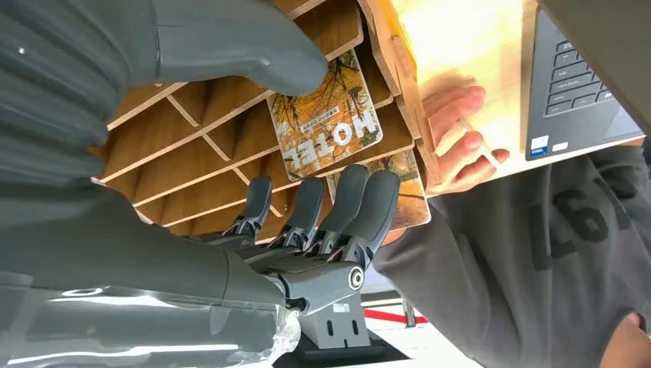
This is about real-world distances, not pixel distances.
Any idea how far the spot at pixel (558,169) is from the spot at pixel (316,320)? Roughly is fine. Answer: About 49 inches.
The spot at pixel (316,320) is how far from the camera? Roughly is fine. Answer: About 59 inches.
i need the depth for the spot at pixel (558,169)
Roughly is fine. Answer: About 20 inches.
